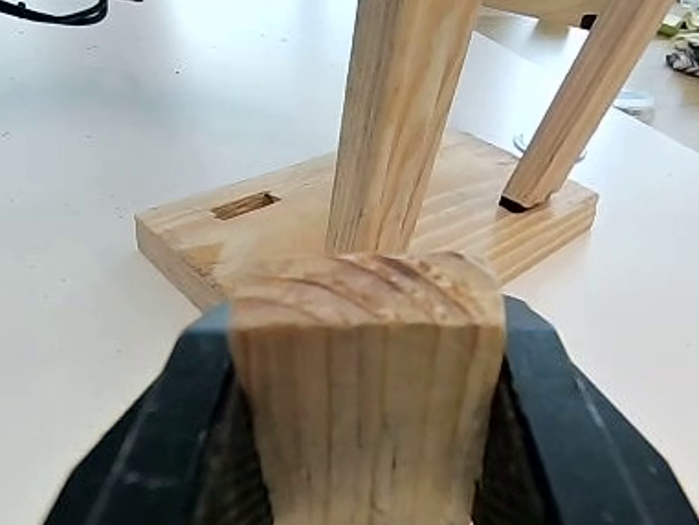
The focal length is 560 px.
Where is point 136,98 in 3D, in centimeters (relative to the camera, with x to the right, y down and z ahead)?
(-15.8, -12.2, 42.4)

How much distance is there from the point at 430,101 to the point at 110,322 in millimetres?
161

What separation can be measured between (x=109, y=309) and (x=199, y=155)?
146mm

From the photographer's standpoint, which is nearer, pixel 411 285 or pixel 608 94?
pixel 411 285

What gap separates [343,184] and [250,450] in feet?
0.419

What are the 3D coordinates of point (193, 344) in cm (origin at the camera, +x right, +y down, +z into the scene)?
(-2.0, 1.1, 7.2)

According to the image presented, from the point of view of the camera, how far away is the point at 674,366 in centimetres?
23.5

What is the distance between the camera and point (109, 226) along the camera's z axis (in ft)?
0.966

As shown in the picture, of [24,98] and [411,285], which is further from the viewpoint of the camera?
[24,98]

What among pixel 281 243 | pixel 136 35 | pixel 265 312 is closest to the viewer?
pixel 265 312

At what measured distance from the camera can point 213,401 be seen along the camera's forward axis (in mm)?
63

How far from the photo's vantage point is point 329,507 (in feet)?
0.264

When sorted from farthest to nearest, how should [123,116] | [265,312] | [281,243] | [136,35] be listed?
[136,35], [123,116], [281,243], [265,312]

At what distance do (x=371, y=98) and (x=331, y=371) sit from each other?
11.3cm

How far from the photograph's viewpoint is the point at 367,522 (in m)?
0.082

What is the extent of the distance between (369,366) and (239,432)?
0.018 metres

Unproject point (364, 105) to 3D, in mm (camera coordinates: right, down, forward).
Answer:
(4, -46, 165)

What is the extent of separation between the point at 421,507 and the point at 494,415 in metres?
0.022

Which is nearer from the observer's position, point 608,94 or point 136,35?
point 608,94

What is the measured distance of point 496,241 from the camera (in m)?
0.281

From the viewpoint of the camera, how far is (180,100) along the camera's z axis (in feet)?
1.402

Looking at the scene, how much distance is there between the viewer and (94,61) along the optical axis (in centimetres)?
48.0

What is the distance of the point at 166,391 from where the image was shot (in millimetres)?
65
